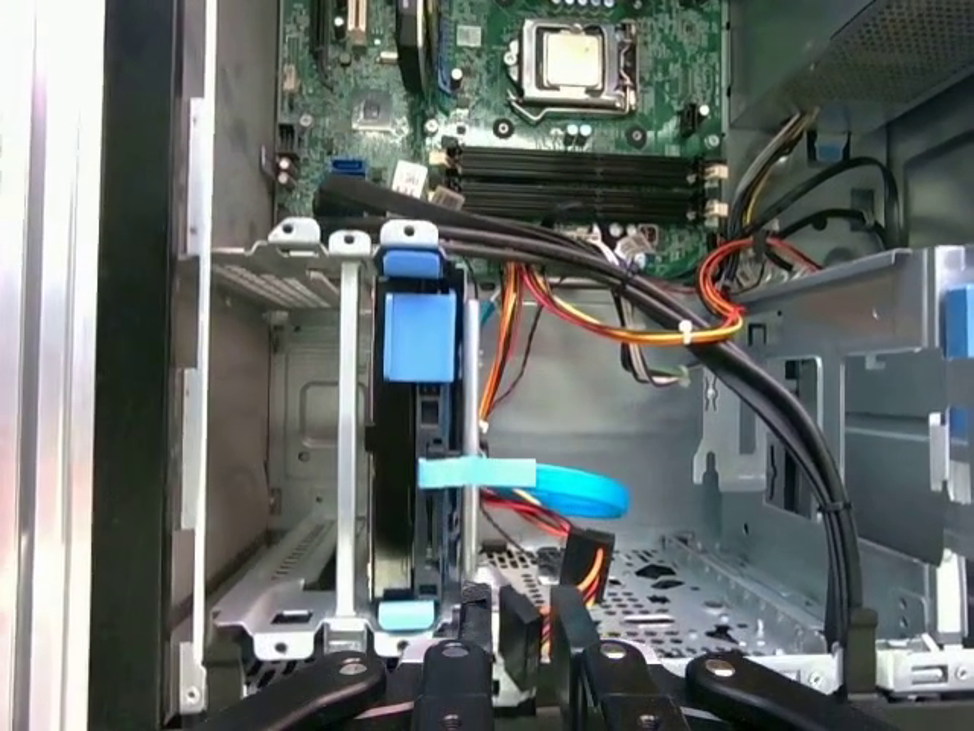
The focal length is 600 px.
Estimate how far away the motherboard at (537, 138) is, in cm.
32.8
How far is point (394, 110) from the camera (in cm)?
32.2
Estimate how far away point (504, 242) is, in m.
0.26
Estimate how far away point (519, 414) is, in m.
0.34
